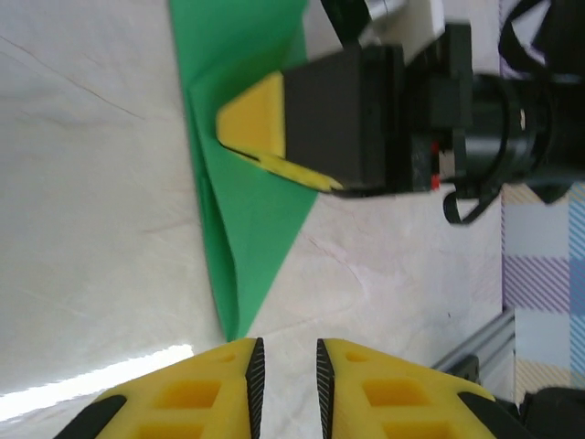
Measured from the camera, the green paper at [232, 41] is 19.0 cm away.
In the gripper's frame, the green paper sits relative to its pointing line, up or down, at 7.5 cm up.
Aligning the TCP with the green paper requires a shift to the left.
